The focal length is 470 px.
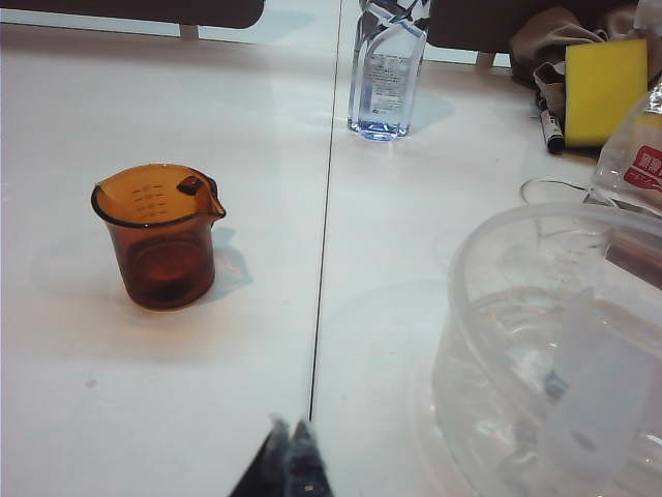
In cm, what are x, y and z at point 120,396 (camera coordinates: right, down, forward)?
(-10.0, 6.9, 21.9)

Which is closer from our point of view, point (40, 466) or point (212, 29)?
point (40, 466)

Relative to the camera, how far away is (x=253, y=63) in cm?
58.3

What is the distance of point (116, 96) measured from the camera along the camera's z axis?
47.5 cm

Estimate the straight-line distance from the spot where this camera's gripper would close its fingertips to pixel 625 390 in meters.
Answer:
0.113

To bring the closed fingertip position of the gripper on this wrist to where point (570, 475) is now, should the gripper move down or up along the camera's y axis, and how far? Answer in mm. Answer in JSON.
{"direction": "down", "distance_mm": 22}

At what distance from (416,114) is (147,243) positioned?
0.357m

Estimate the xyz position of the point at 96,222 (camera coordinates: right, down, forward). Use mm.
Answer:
(-161, -17, 318)

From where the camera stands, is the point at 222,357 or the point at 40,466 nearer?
the point at 40,466

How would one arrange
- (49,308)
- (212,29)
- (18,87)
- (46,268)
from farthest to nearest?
1. (212,29)
2. (18,87)
3. (46,268)
4. (49,308)

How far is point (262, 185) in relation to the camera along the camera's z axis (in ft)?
1.216

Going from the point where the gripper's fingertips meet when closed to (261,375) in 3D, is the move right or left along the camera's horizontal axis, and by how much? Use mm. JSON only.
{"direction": "left", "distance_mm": 29}

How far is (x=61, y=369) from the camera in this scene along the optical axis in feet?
0.748

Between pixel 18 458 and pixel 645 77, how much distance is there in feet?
1.757

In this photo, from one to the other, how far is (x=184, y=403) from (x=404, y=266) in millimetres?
157

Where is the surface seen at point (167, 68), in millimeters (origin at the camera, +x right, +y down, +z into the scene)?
(-195, -205, 544)

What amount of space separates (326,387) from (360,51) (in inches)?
11.92

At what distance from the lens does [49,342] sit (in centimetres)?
24.0

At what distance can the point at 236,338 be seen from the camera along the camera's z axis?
251 millimetres

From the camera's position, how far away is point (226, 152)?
406mm

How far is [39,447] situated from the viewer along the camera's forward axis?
0.648ft

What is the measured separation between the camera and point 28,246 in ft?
0.964

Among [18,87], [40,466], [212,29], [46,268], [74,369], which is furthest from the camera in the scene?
[212,29]

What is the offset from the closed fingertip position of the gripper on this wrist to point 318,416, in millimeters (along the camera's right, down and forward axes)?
(0, 42, 123)

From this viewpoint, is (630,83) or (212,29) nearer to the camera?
(630,83)

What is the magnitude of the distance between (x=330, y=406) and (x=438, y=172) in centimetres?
25.1

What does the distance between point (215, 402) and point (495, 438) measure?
0.128 meters
